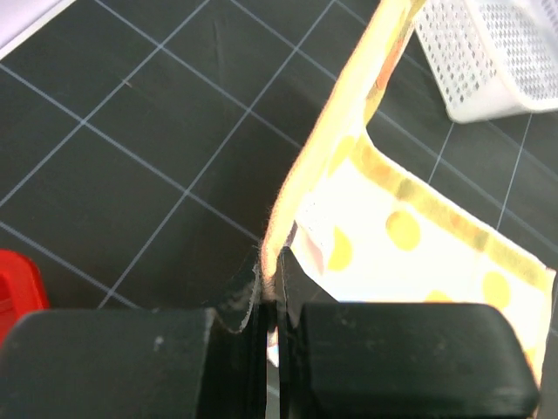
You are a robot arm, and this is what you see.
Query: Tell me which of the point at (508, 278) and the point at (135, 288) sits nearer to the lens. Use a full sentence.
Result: Looking at the point at (508, 278) and the point at (135, 288), the camera sits closer to the point at (135, 288).
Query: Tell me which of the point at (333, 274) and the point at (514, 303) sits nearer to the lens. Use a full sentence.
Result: Looking at the point at (333, 274) and the point at (514, 303), the camera sits closer to the point at (333, 274).
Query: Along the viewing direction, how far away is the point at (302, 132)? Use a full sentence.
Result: The point at (302, 132) has a depth from the camera of 36.6 centimetres.
